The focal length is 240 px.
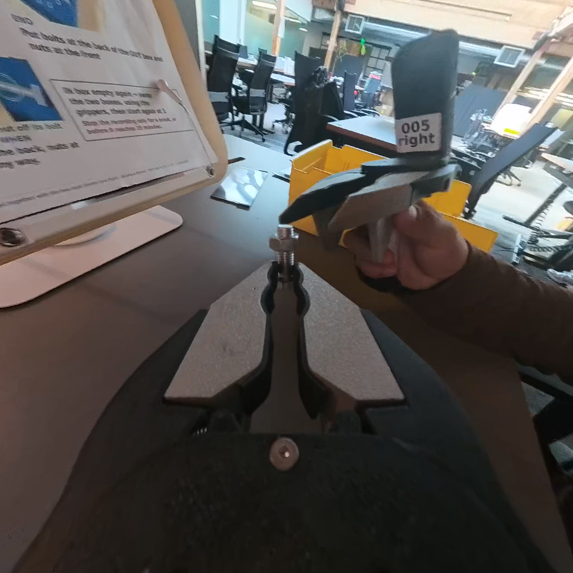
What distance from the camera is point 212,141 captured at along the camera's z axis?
1.018 feet

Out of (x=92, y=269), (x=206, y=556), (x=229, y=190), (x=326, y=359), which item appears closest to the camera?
(x=206, y=556)

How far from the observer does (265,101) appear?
353.5 centimetres

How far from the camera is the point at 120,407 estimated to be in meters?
0.062

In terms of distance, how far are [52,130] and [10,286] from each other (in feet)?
0.485

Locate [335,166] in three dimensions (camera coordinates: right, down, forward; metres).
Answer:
(0.103, -0.251, 0.504)

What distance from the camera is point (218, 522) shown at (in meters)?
0.041

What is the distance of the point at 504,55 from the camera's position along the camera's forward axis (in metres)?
4.921

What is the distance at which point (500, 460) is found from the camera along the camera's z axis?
19.6cm

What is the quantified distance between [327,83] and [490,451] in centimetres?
225.7

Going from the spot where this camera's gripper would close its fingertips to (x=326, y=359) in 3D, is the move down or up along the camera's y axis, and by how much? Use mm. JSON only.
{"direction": "down", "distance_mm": 38}

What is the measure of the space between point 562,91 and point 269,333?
26.187 feet

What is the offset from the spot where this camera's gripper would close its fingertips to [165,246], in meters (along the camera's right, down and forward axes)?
(-0.156, -0.037, 0.158)

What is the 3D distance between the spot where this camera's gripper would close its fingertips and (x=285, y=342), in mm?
112

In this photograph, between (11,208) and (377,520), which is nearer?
(377,520)

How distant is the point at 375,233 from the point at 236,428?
0.150 m

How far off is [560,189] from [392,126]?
7.142 feet

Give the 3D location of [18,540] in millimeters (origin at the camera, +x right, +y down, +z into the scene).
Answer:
(-135, 128, 121)

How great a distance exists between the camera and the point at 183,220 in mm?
361

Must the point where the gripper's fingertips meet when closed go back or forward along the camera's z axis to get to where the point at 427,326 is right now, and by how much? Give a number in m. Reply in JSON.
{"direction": "forward", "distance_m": 0.141}

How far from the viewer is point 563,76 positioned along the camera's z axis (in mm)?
4510

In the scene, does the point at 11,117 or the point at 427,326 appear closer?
the point at 11,117

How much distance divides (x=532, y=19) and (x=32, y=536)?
8.230 meters

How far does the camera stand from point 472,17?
4.754m

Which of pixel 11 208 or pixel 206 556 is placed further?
pixel 11 208

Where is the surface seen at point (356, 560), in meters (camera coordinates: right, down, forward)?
(0.011, 0.043, 0.038)

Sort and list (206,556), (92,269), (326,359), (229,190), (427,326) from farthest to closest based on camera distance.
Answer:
(229,190) → (427,326) → (92,269) → (326,359) → (206,556)
